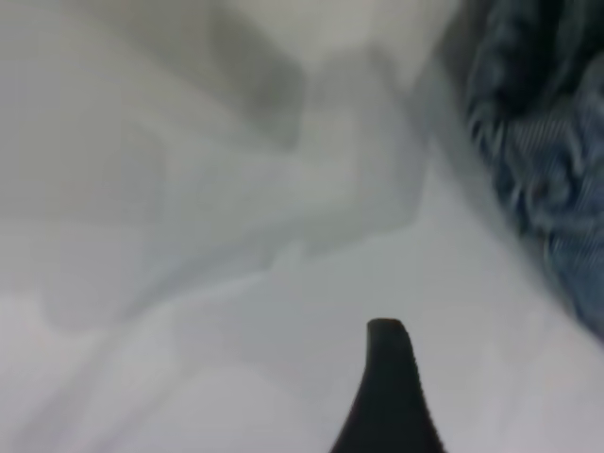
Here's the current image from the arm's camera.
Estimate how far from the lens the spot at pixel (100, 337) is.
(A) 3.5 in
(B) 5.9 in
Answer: B
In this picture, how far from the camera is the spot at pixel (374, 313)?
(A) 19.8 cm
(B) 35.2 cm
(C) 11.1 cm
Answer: A
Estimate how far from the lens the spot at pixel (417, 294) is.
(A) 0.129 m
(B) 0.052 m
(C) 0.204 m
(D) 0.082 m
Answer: C
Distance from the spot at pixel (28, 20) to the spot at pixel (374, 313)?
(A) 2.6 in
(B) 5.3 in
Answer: B
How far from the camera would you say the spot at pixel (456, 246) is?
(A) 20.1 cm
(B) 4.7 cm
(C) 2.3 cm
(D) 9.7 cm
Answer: A
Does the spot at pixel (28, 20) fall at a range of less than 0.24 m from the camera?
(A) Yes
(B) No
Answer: A
